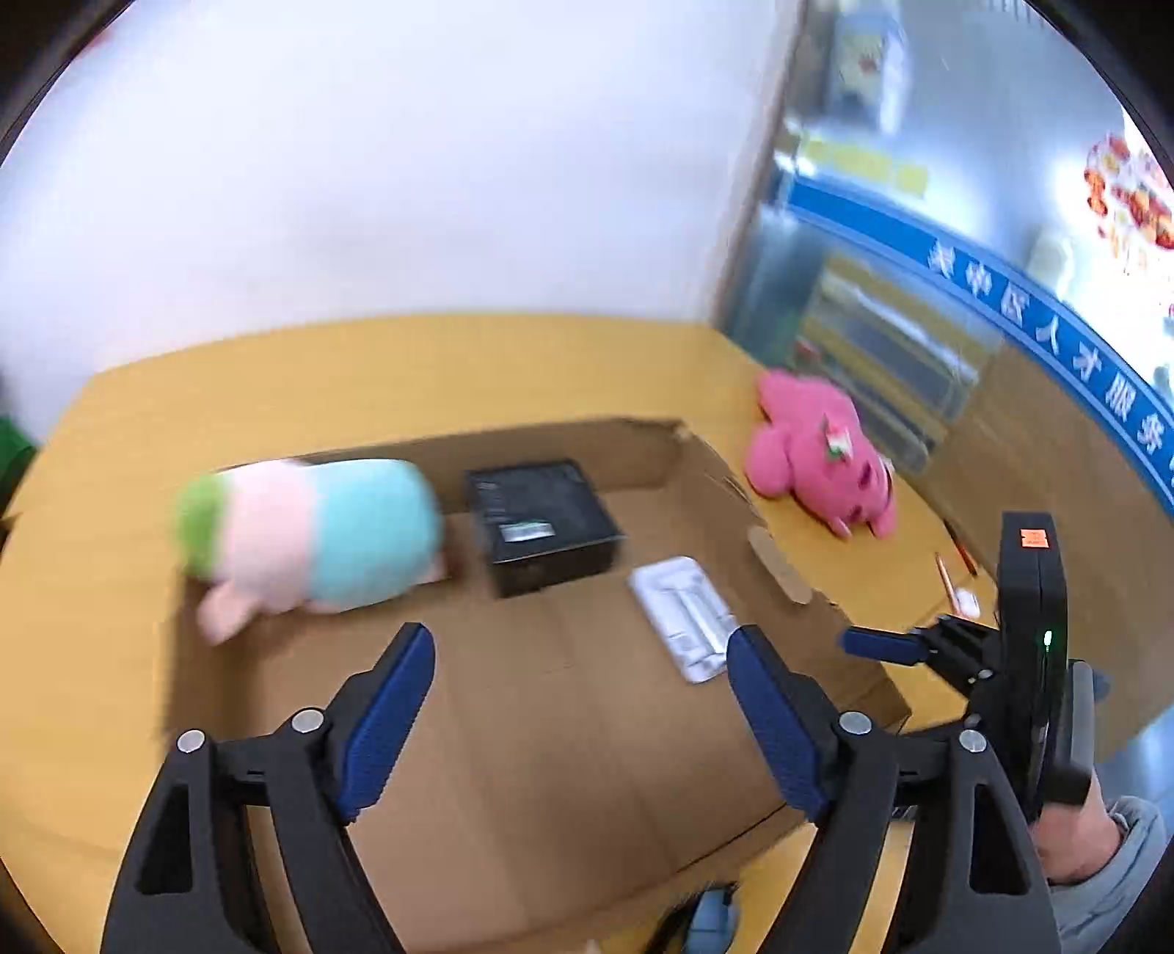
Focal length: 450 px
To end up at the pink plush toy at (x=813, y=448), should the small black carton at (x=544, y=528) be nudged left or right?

right

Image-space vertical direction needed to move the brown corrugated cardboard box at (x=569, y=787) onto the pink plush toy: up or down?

up

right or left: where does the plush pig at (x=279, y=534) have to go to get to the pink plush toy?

right

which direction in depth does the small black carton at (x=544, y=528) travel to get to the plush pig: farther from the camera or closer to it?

closer

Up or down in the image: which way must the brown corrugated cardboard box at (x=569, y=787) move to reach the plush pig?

up

